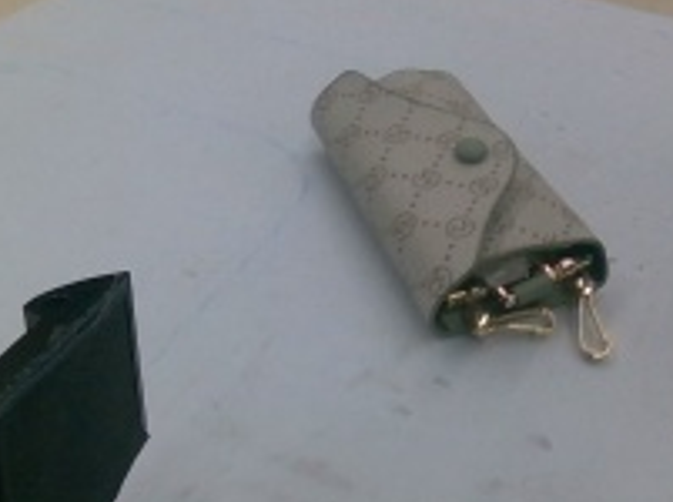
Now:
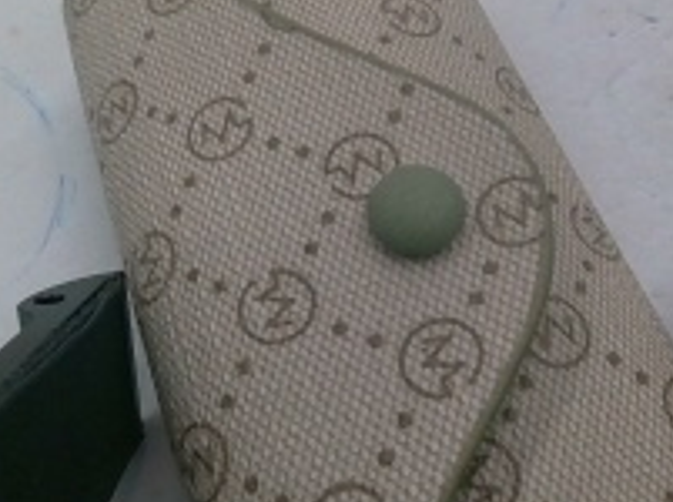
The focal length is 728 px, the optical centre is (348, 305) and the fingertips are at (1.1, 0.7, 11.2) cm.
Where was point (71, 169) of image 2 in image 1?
[309, 172]
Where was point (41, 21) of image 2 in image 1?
[289, 121]
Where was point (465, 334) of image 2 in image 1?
[491, 180]
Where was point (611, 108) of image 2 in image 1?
[545, 158]
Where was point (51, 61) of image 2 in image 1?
[296, 134]
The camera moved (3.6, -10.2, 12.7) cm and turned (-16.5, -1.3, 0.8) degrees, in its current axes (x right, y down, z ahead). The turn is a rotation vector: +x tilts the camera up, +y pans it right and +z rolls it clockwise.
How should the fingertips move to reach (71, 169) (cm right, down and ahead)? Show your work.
In image 1: (309, 172)
Lens distortion: small
With the camera's turn undone = (309, 172) rotated by (16.5, 1.3, -0.8) degrees = (319, -63)
Shift in x = 319 - 71 = 248 px
Pixels from centre = 319 - 348 = -29 px
Depth = (focal length · move right - pixels from centre · move ahead) / shift = (728 · 3.6 - (-29) · 12.7) / 248 = (2620.8 - (-368.3)) / 248 = 2989.1 / 248 = 12.1 cm
Right of the camera = (x - centre x) · depth / focal length = (71 - 348) · 12.1 / 728 = -4.6 cm
Down from the camera = (y - centre y) · depth / focal length = (169 - 305) · 12.1 / 728 = -2.3 cm
Offset = (right, down, depth) - fingertips = (-4.6, -2.3, 12.1) - (1.1, 0.7, 11.2) = (-5.7, -3.0, 0.9) cm
Between the fingers? no
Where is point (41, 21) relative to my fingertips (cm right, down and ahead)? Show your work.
In image 1: (289, 121)
Lens distortion: small
With the camera's turn undone = (289, 121) rotated by (16.5, 1.3, -0.8) degrees = (295, -126)
Shift in x = 295 - 41 = 254 px
Pixels from centre = 295 - 348 = -53 px
Depth = (focal length · move right - pixels from centre · move ahead) / shift = (728 · 3.6 - (-53) · 12.7) / 254 = (2620.8 - (-673.1)) / 254 = 3293.9 / 254 = 13.0 cm
Right of the camera = (x - centre x) · depth / focal length = (41 - 348) · 13.0 / 728 = -5.5 cm
Down from the camera = (y - centre y) · depth / focal length = (21 - 305) · 13.0 / 728 = -5.1 cm
Offset = (right, down, depth) - fingertips = (-5.5, -5.1, 13.0) - (1.1, 0.7, 11.2) = (-6.6, -5.8, 1.8) cm
Between the fingers? no
